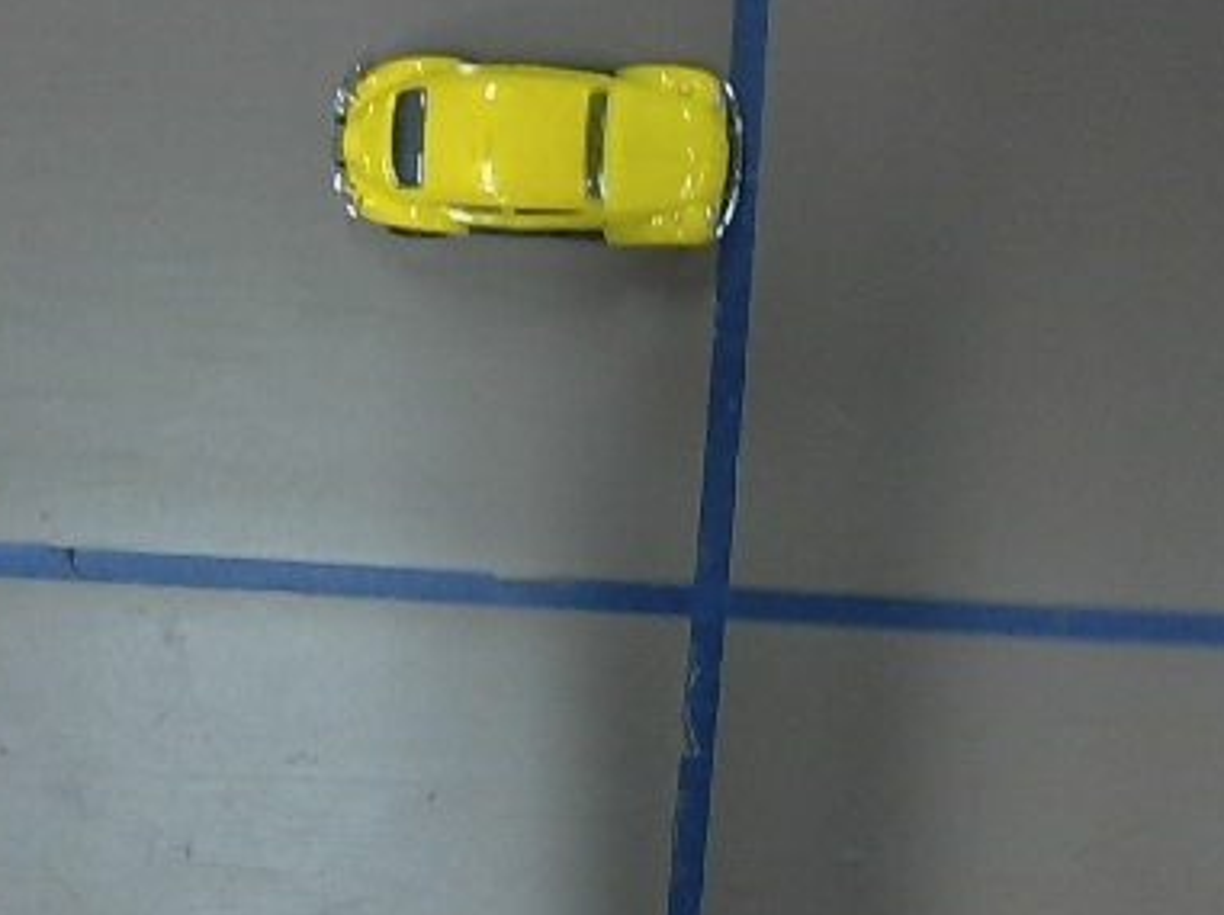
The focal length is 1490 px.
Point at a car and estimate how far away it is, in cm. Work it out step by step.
Position in the image: (454, 146)
Edges: (337, 142), (738, 159)
Apparent span = √((738 − 337)² + (159 − 142)²) = 401 px
Real span ≈ 11.0 cm
Distance = focal length × real span ÷ apparent span = 1490 × 11.0 ÷ 401 = 40.9 cm
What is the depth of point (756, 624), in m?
0.437
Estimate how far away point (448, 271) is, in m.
0.428
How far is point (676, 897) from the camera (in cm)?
44.6
